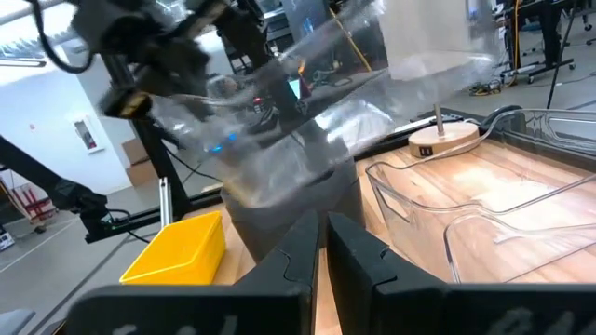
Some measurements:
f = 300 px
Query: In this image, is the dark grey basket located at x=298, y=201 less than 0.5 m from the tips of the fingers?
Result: yes
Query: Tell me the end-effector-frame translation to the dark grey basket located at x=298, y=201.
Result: left: 0.008 m, down: 0.133 m, forward: 0.280 m
